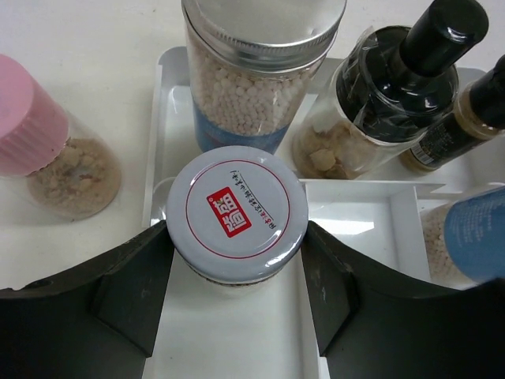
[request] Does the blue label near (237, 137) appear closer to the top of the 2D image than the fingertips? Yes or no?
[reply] yes
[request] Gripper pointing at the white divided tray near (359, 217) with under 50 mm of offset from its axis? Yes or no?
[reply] no
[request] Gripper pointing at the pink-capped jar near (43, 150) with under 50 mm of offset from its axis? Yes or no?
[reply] no
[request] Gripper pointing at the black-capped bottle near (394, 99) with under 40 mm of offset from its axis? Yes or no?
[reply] no
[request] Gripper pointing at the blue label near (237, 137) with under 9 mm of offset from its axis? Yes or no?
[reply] no
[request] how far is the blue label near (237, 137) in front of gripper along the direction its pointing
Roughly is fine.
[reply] roughly 4 cm
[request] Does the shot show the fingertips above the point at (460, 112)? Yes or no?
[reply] no
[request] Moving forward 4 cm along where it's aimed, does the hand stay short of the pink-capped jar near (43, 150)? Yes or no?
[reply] no
